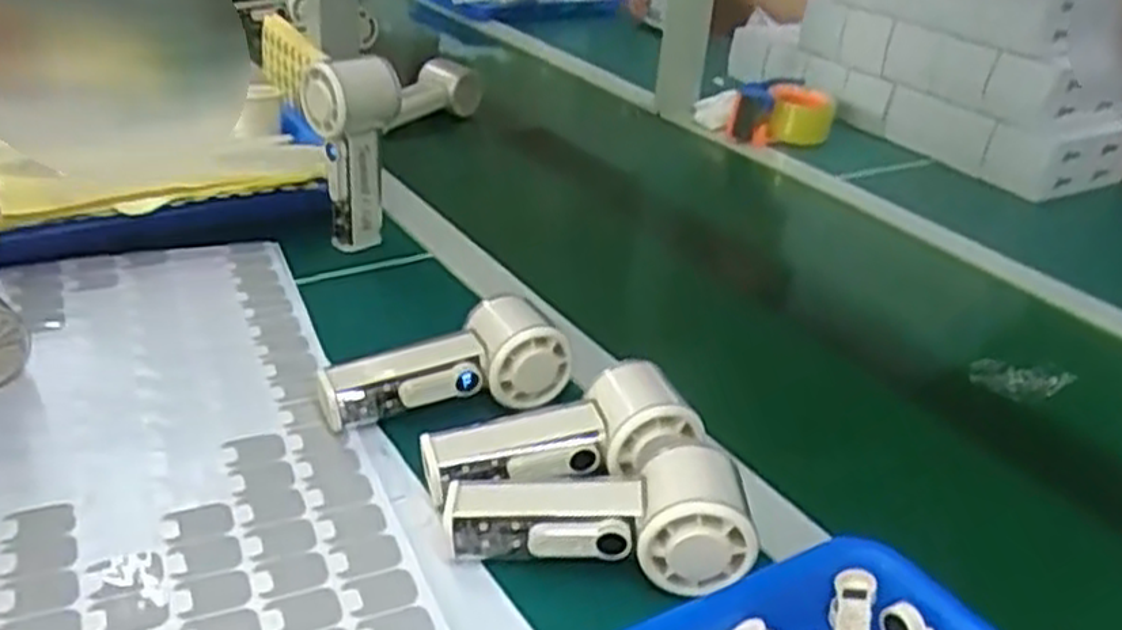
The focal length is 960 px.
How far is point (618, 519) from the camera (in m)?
0.464
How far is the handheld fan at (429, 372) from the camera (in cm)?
60.6
